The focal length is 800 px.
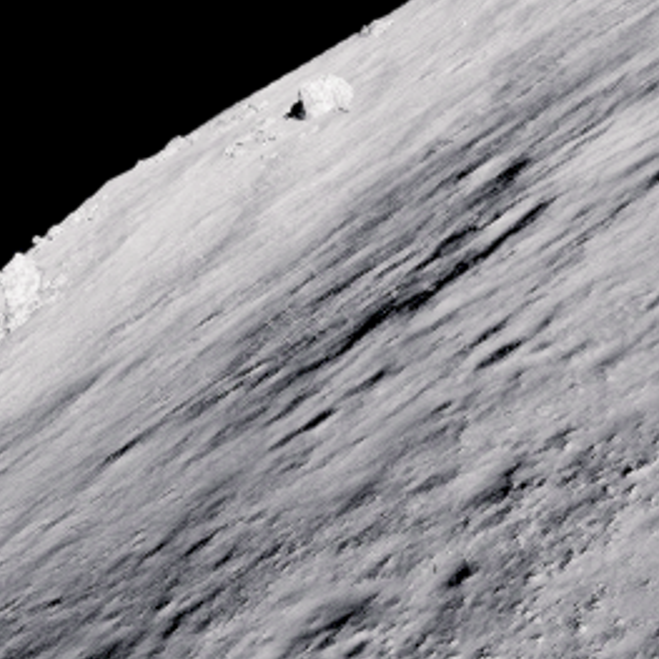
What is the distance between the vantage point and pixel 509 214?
1949 centimetres

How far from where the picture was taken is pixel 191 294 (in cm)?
3574

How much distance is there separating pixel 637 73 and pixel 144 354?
60.2 ft

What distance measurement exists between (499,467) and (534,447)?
17.6 inches

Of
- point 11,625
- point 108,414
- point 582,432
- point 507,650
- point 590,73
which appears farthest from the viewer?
point 590,73

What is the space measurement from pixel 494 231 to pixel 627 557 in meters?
12.1

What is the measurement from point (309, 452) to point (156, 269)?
32.4 m

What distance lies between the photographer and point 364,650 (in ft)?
26.3

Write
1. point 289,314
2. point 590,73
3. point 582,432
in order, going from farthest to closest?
point 590,73
point 289,314
point 582,432

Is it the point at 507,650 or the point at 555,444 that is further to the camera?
the point at 555,444

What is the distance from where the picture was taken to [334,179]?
39.3m

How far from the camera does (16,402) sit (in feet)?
123

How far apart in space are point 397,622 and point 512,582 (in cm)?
117

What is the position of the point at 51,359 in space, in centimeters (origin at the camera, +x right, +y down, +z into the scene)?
(-1477, 161, 4043)

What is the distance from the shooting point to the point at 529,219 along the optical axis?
18272 millimetres

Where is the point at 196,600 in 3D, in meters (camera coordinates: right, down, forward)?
(-1.83, 3.71, 10.65)

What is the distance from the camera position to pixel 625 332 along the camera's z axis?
37.3ft

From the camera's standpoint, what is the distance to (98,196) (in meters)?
63.7

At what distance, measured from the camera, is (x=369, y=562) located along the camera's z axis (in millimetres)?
9388

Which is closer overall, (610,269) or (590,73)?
(610,269)

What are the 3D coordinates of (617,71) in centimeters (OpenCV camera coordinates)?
(810, -755, 2670)

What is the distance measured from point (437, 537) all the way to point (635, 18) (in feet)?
92.9

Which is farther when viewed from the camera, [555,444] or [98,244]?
[98,244]
